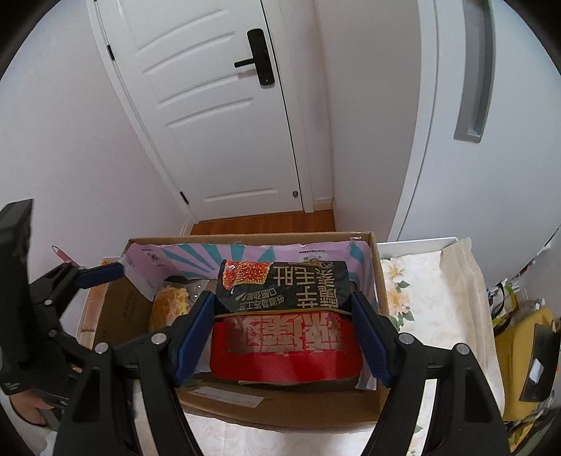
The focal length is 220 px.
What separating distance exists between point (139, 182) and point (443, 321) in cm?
130.6

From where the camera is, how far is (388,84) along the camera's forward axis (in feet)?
0.60

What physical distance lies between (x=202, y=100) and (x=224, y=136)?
23.0 centimetres

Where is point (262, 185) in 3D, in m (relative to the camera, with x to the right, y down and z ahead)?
(-0.107, -0.317, 1.224)

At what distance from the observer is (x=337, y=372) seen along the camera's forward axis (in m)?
0.08

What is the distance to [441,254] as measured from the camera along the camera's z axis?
24.9cm

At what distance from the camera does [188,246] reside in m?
0.24

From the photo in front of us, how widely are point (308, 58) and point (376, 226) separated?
2.504 feet

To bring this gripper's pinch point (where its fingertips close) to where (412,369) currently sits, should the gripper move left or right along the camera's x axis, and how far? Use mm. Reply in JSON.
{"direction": "right", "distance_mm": 43}

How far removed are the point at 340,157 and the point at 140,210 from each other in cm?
102.4

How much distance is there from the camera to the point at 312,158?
1.06 meters

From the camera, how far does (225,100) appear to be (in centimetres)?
80.9

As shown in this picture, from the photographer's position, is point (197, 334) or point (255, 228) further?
point (255, 228)

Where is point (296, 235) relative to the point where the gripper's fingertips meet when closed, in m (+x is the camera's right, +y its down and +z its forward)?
(0.013, -0.040, 0.074)

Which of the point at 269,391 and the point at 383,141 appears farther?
the point at 383,141

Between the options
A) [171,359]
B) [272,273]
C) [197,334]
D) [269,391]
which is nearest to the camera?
[171,359]

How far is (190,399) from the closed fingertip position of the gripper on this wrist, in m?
0.12

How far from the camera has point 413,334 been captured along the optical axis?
210 millimetres

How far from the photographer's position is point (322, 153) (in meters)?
1.03

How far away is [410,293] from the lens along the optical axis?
0.798 ft

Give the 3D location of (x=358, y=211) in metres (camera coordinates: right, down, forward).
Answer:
(0.203, -0.073, 0.533)

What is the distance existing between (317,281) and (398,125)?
0.685 ft

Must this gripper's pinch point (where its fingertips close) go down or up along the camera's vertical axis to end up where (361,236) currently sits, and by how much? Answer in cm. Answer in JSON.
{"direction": "up", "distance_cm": 3.9}

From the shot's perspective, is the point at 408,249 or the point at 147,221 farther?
the point at 147,221

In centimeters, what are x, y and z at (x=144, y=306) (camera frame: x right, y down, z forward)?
(-20.1, 9.9, 26.1)

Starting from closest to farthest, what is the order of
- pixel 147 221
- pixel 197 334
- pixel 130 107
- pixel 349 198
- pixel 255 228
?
pixel 197 334 < pixel 349 198 < pixel 130 107 < pixel 147 221 < pixel 255 228

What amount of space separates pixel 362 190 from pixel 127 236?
3.458 ft
